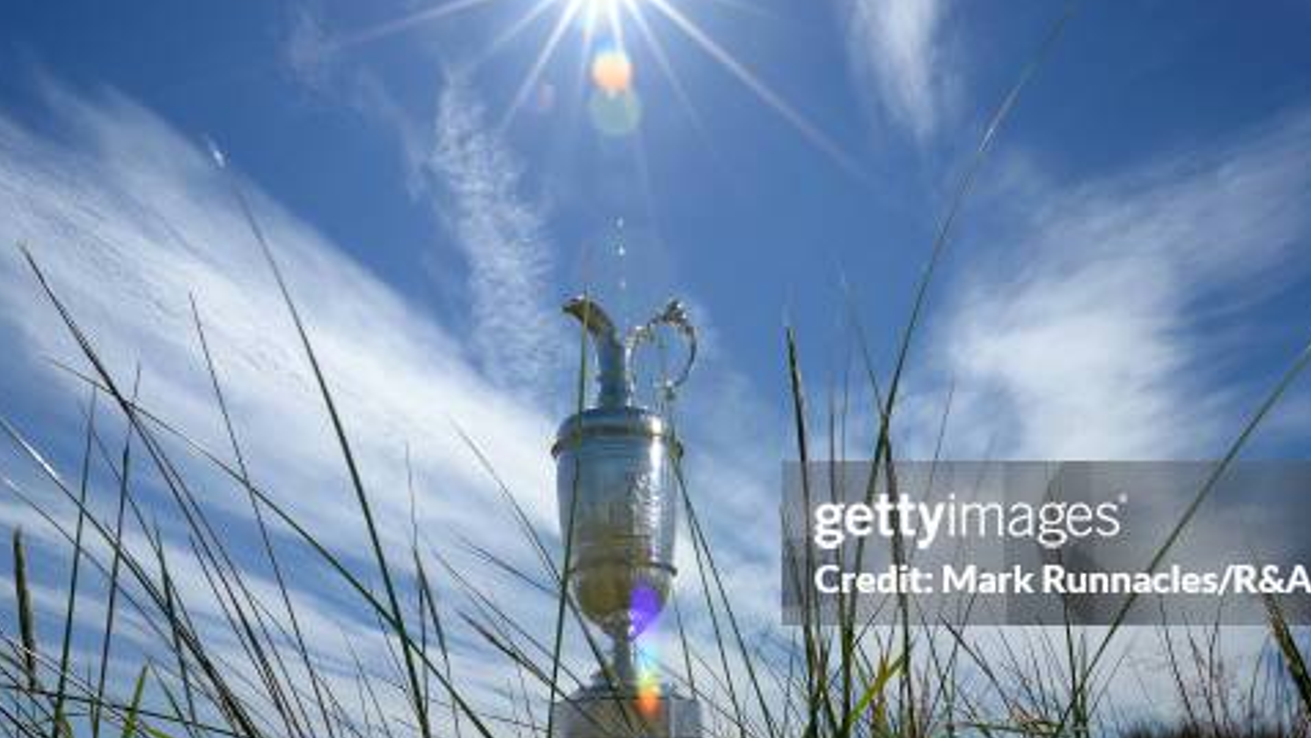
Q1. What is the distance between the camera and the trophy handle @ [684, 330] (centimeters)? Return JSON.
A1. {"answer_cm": 165.6}

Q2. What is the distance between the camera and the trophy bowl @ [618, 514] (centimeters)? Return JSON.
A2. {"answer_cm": 155.9}

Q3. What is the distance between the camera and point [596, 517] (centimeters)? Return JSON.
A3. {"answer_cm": 156.1}

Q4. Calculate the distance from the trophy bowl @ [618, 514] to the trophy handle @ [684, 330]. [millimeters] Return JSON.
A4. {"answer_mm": 201}

